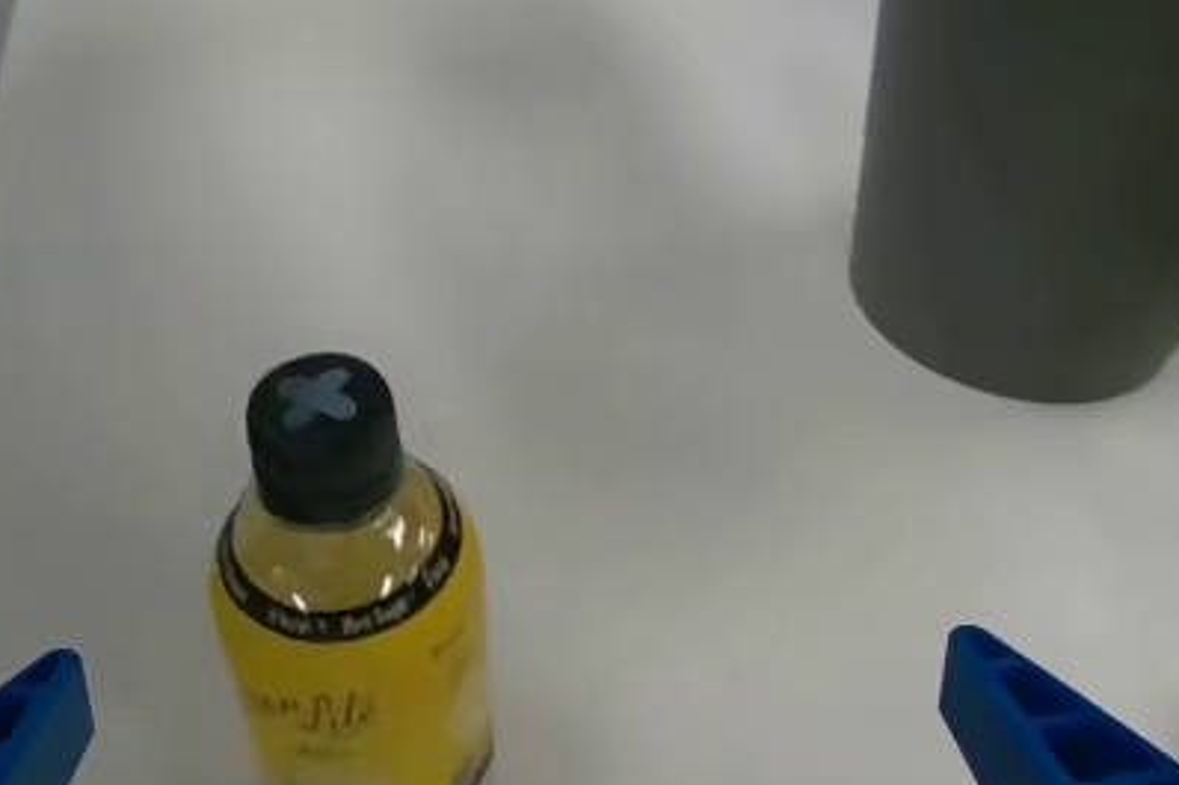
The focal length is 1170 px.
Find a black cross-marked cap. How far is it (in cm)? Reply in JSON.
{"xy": [318, 433], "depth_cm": 22.7}
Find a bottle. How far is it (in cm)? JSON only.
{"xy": [348, 605], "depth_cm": 24.4}
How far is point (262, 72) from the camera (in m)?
0.739
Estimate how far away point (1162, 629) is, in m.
0.433
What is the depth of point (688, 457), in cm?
49.7
